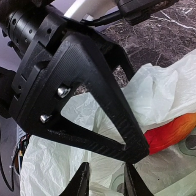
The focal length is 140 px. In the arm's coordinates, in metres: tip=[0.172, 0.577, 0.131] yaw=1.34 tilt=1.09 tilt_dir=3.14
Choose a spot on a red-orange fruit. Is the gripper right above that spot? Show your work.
Red-orange fruit: at (173, 131)
Going straight down, the gripper lands at: (140, 173)
Error right in the image ≈ 0.054 m
Error up in the image ≈ 0.042 m
Image right, in the arm's axes = (cos(yaw), sin(yaw)) = (cos(1.34), sin(1.34)) = (0.229, 0.973)
Image up, in the arm's axes = (-sin(yaw), cos(yaw)) = (-0.973, 0.229)
Move = error right * image right + error up * image up = 0.054 * (0.229, 0.973) + 0.042 * (-0.973, 0.229) = (-0.028, 0.062) m
New position = tip + move = (0.172, 0.577) + (-0.028, 0.062) = (0.144, 0.639) m
Distance to move = sqrt((-0.028)^2 + 0.062^2) = 0.068 m
Lined up (within 0.02 m)? 0.068 >= 0.02, so no
